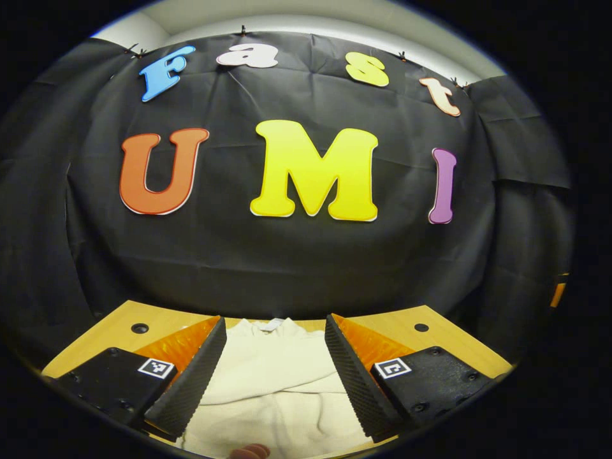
[INFO] the spot at <336, 340> distance from viewpoint: 10.9cm
[INFO] the spot at <168, 112> range from camera: 43.3cm
[INFO] line length the spot at <336, 340> to the spot at <196, 207>: 49.5cm
[INFO] the spot at <196, 207> depth value: 47.2cm
[INFO] extra camera distance the spot at <222, 220> compared to the spot at <201, 355>: 40.8cm
